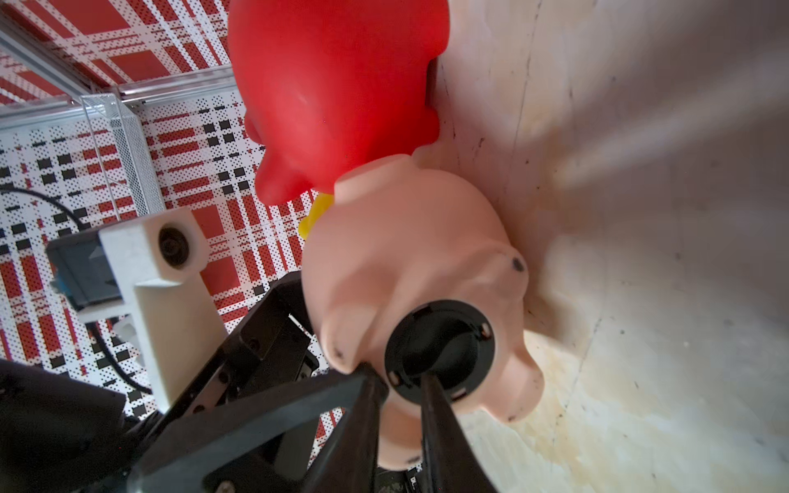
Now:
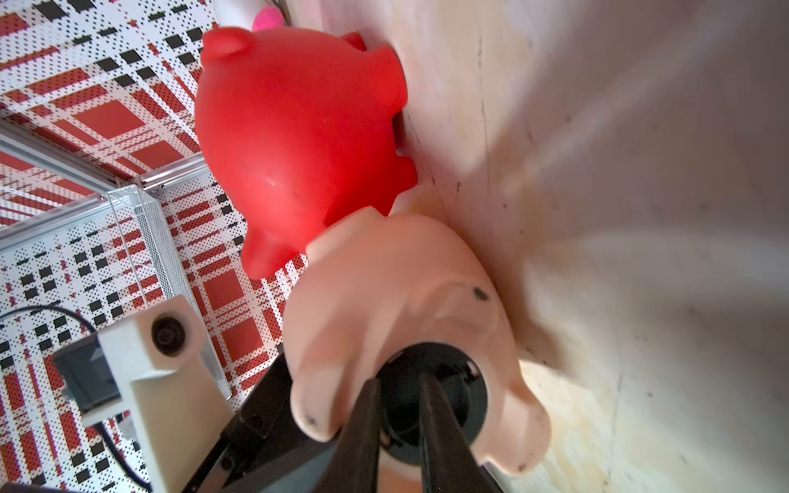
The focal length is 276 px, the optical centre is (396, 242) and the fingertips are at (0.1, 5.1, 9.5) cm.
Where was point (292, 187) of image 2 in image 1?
[323, 116]
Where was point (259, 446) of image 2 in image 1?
[255, 366]
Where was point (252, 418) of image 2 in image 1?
[251, 340]
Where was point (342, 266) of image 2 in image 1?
[376, 211]
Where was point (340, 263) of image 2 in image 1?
[374, 208]
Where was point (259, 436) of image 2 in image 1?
[256, 357]
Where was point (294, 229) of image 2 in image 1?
[318, 159]
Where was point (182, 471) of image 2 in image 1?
[180, 378]
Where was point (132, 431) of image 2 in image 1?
[131, 334]
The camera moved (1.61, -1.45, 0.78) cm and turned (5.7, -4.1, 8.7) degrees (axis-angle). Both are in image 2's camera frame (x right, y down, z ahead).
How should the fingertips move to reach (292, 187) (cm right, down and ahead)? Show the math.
In image 1: (323, 116)
Lens distortion: small
Corrected for the turn = (323, 116) rotated by (-5.7, 4.1, -8.7) degrees = (331, 160)
Shift in x = 331 - 292 = 39 px
Pixels from centre = 331 - 396 = -65 px
Depth = (focal length × move right - pixels from centre × move ahead) / shift = (276 × 1.61 - (-65) × 0.78) / 39 = (444.36 - (-50.7)) / 39 = 495.06 / 39 = 12.7 cm
Right of the camera = (x - centre x) × depth / focal length = (292 - 396) × 12.7 / 276 = -4.8 cm
Down from the camera = (y - centre y) × depth / focal length = (187 - 242) × 12.7 / 276 = -2.5 cm
Offset = (right, down, depth) - fingertips = (-4.8, -2.5, 12.7) - (0.1, 5.1, 9.5) = (-4.9, -7.6, 3.2) cm
Is that point where the fingertips would close? no
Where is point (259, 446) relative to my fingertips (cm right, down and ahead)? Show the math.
In image 1: (255, 366)
Lens distortion: small, but non-square pixels can throw off triangulation
Estimated depth ≈ 15.4 cm
Right of the camera ≈ -7.7 cm
Down from the camera ≈ 10.7 cm
Offset = (right, down, depth) - fingertips = (-7.7, 10.7, 15.4) - (0.1, 5.1, 9.5) = (-7.8, 5.6, 5.9) cm
Is that point where the fingertips would close? no
